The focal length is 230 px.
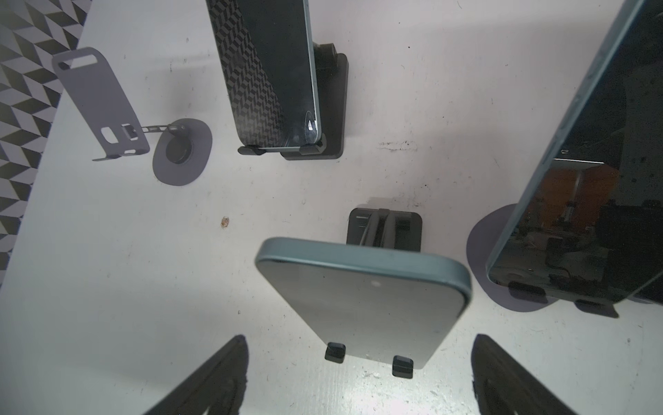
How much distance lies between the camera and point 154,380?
24.8 cm

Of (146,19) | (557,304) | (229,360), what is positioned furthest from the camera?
(146,19)

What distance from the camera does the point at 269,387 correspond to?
0.222 metres

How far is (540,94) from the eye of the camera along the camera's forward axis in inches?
8.59

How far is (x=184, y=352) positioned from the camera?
0.246 metres

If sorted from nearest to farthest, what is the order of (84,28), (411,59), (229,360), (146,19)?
1. (229,360)
2. (411,59)
3. (146,19)
4. (84,28)

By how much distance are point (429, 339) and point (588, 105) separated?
0.340 feet

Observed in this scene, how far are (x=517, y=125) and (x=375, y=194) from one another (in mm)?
145

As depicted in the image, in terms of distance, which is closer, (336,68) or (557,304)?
(557,304)

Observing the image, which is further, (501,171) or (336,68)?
(336,68)

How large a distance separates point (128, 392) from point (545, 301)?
40.4 cm

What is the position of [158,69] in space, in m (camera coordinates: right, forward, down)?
(-0.278, 0.328, -0.198)

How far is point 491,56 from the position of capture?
23.4cm

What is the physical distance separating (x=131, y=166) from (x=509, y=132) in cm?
45.2

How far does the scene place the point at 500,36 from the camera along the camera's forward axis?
236 millimetres

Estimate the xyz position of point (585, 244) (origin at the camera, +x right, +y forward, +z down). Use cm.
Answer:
(11.4, 11.4, 1.1)

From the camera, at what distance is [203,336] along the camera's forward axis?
0.804 ft

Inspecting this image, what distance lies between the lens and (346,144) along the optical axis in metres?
0.249

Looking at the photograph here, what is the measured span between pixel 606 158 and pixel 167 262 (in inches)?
14.63

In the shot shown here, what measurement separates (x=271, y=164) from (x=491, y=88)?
24.1 cm

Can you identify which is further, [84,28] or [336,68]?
[84,28]

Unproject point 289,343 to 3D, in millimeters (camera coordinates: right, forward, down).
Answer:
(-63, 225, 115)

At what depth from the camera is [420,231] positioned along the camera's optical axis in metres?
0.214
